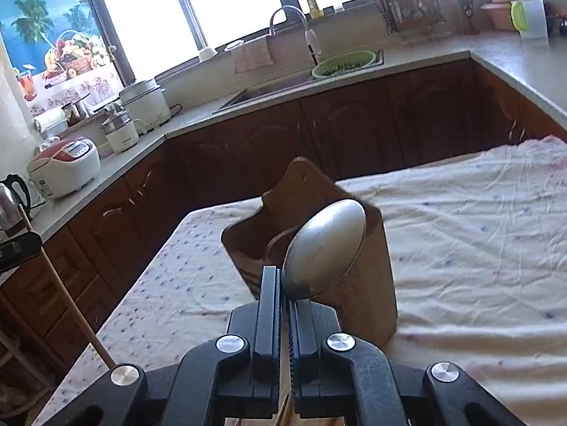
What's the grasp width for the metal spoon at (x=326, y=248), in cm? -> About 2 centimetres.
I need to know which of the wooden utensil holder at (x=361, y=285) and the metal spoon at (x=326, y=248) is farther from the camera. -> The farther one is the wooden utensil holder.
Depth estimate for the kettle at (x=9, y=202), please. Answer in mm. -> 1096 millimetres, roughly.
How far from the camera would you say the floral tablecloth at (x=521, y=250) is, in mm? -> Maybe 317 millimetres.
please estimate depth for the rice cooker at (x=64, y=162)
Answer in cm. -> Looks like 115 centimetres.
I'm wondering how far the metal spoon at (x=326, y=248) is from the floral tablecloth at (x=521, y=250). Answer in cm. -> My estimate is 34 centimetres.
